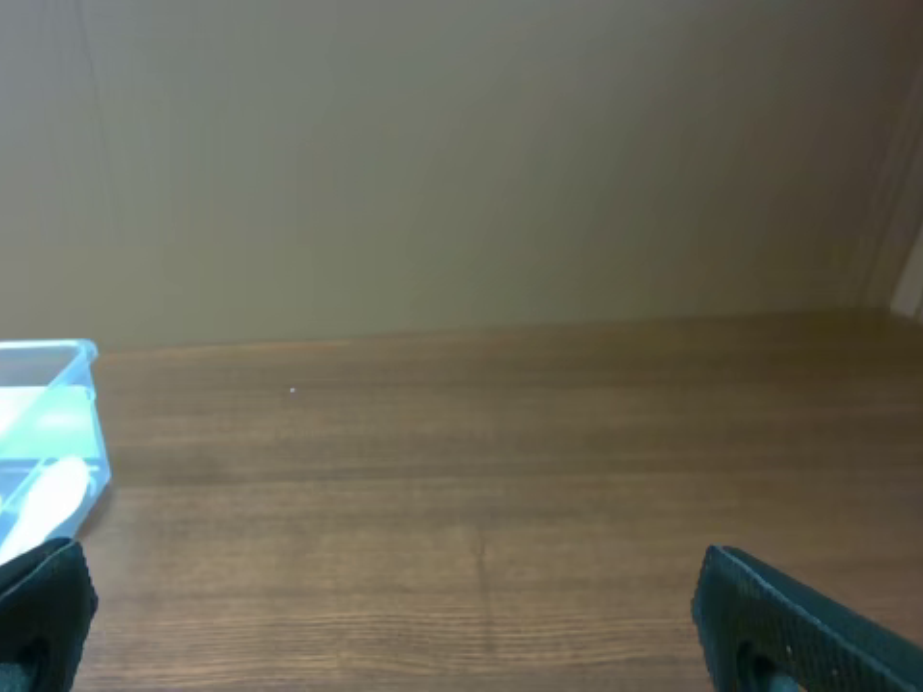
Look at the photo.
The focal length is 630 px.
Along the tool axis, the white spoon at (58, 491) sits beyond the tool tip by 25 cm.
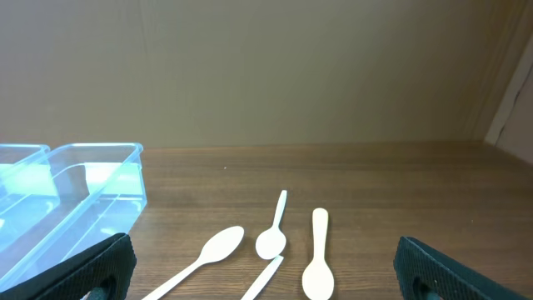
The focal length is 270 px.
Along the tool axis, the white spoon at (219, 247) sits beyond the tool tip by 19 cm.
